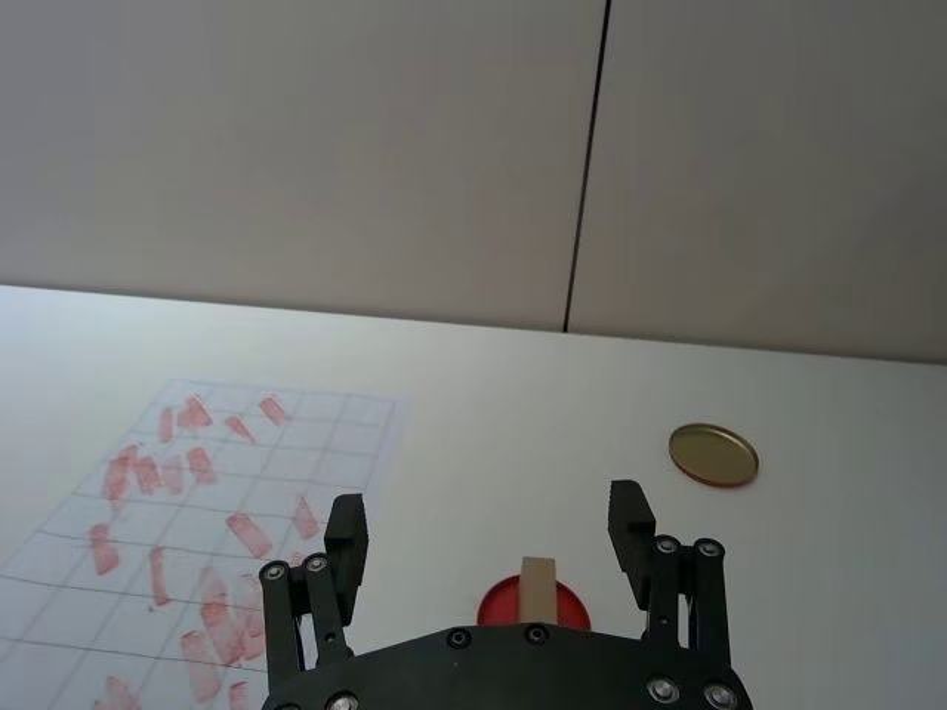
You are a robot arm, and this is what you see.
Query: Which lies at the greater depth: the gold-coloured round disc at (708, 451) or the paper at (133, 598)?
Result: The gold-coloured round disc
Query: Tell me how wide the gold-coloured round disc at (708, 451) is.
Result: 0.064 meters
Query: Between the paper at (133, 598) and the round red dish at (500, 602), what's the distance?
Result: 0.215 meters
